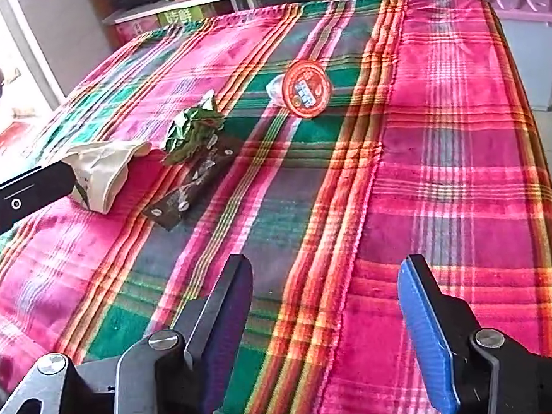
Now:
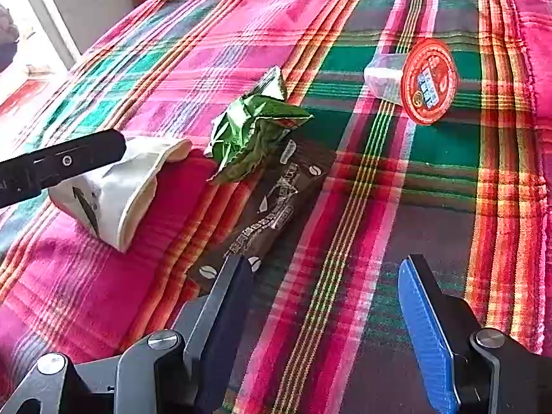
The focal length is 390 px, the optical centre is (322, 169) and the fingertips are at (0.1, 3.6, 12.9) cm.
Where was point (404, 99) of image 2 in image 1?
[286, 102]
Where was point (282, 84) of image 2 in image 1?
[215, 102]
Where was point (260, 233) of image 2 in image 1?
[189, 188]
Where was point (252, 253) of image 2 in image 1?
[183, 200]
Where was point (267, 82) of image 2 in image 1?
[205, 101]
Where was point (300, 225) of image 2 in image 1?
[216, 184]
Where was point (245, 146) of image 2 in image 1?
[184, 138]
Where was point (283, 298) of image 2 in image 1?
[201, 224]
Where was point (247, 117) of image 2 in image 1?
[185, 120]
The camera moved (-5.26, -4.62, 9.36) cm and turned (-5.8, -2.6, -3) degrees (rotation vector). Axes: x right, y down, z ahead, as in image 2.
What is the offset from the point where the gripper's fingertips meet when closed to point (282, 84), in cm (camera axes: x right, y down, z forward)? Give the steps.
Match in image 1: (215, 102)
Lens distortion: too large to triangulate
Depth ~ 23.5 cm
Right of the camera = (x - centre x) * depth / focal length = (282 - 322) * 23.5 / 390 = -2.4 cm
Down from the camera = (y - centre y) * depth / focal length = (84 - 169) * 23.5 / 390 = -5.1 cm
From the fingertips = (right, down, depth) - fingertips = (-2.4, -5.1, 23.5) - (0.1, 3.6, 12.9) = (-2.5, -8.7, 10.6) cm
If I closed now, would that point be between the fingertips? no
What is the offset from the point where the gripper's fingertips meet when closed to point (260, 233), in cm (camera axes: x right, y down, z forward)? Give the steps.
Match in image 1: (189, 188)
Lens distortion: small
With the camera's turn undone = (189, 188) rotated by (5.8, 2.6, 3) degrees = (209, 142)
Parallax in y = 142 - 233 = -91 px
Pixels from centre = 142 - 169 = -27 px
Depth = (focal length * move down - pixels from centre * move ahead) / parallax = (390 * (-4.62) - (-27) * 9.36) / (-91) = (-1801.8 - (-252.72)) / (-91) = -1549.08 / (-91) = 17.0 cm
Right of the camera = (x - centre x) * depth / focal length = (260 - 322) * 17.0 / 390 = -2.7 cm
Down from the camera = (y - centre y) * depth / focal length = (233 - 169) * 17.0 / 390 = 2.8 cm
From the fingertips = (right, down, depth) - fingertips = (-2.7, 2.8, 17.0) - (0.1, 3.6, 12.9) = (-2.8, -0.8, 4.1) cm
If I closed now, would that point be between the fingertips? no
